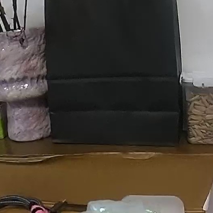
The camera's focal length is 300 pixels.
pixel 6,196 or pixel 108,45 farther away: pixel 108,45
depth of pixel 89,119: 57.9 cm
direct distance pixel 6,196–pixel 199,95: 35.9 cm
